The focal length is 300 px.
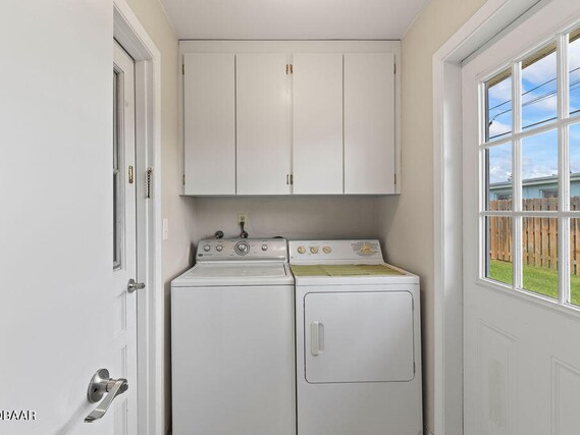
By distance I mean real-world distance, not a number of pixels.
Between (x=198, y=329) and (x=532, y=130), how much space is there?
1.76 metres

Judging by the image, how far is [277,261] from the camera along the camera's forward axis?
2.16 meters

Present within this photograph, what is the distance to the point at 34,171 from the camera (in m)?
0.47

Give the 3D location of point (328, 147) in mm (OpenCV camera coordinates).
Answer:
(251, -465, 2006)

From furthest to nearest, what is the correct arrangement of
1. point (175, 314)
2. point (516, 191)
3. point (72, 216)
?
1. point (175, 314)
2. point (516, 191)
3. point (72, 216)

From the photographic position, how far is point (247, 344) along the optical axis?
1.64m

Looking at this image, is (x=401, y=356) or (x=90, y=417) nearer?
(x=90, y=417)

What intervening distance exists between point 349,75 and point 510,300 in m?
1.54

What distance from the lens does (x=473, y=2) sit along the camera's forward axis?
1.30m

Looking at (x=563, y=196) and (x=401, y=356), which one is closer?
(x=563, y=196)

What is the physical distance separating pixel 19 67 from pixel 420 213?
176 cm

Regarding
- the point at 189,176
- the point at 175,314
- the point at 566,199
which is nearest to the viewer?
the point at 566,199

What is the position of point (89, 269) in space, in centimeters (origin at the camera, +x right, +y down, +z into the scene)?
(-41, 11, 60)

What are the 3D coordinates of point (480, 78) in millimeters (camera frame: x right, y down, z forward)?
(867, -634, 1422)

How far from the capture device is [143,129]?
148 cm

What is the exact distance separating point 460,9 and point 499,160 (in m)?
0.70

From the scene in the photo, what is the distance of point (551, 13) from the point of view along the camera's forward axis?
1061 millimetres

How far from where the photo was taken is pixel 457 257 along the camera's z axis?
5.11 ft

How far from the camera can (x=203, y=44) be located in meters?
1.94

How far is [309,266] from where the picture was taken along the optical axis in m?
2.13

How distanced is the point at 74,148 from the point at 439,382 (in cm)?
184

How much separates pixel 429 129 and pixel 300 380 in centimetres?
153

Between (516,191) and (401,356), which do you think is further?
(401,356)
